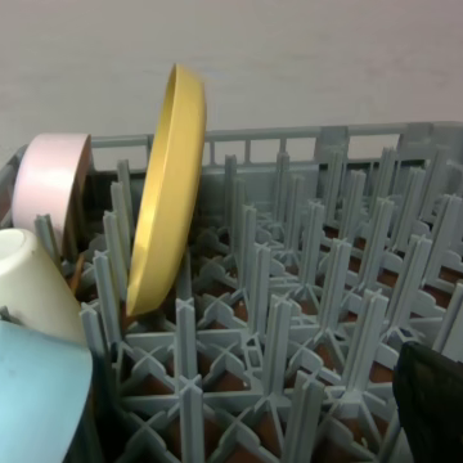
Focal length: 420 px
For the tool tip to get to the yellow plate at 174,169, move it zero centimetres to the left, one centimetre up and fourteen centimetres forward.
